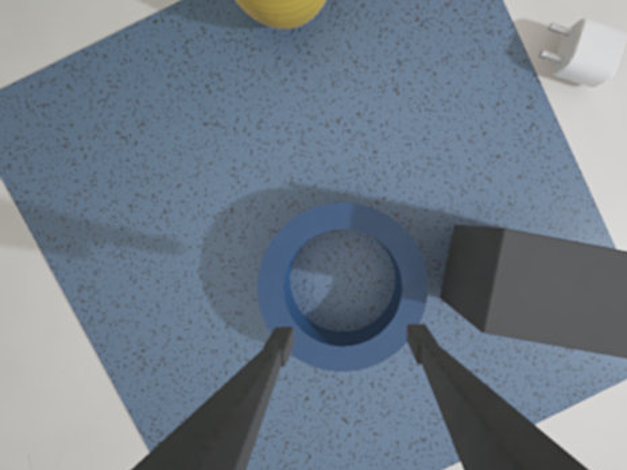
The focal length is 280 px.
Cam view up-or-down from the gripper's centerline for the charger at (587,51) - up
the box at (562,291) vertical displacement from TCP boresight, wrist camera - up: 1.6 centimeters
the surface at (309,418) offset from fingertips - left: 2.9 centimeters, then down: 9.6 centimeters, then forward: 7.1 centimeters
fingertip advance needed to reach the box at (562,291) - 1.5 centimeters
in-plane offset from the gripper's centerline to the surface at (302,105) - left: 3.3 centimeters, then up: 13.0 centimeters
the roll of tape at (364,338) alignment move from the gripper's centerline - right: 1.0 centimeters, then down: 2.8 centimeters
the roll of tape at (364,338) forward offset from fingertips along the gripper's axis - 5.5 centimeters
